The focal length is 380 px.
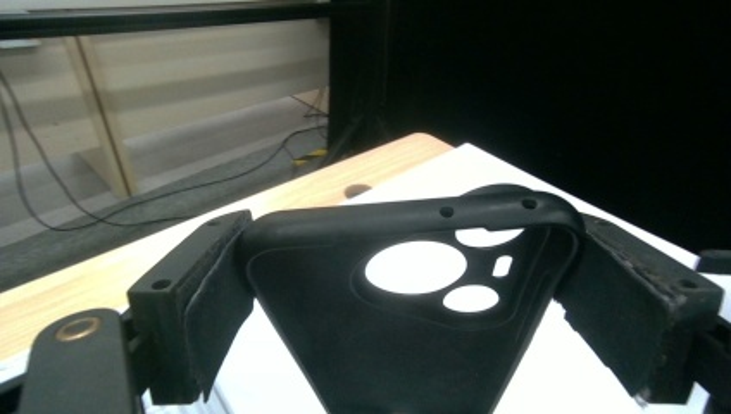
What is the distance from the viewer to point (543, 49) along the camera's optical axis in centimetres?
101.0

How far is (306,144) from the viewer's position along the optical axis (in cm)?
199.6

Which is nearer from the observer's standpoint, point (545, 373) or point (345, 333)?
point (345, 333)

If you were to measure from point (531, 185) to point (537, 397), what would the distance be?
363mm

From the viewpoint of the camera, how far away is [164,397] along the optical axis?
0.231 feet

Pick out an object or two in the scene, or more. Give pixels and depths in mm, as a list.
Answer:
- phone case [406, 337]: 100 mm

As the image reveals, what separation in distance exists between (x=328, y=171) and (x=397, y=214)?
51.4 centimetres

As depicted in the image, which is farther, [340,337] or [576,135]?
[576,135]

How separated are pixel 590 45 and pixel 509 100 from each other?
0.281 m

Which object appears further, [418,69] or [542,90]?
[418,69]

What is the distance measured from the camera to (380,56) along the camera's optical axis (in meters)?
1.445

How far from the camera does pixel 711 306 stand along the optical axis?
61 millimetres

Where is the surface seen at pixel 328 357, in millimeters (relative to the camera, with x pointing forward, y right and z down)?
(106, -11, 43)

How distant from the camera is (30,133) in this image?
112.6 cm

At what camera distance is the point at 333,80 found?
1.436 metres

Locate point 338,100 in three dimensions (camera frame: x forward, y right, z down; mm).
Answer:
(1525, -113, -433)

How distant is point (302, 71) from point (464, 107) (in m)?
0.866

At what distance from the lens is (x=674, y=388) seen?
0.067 metres
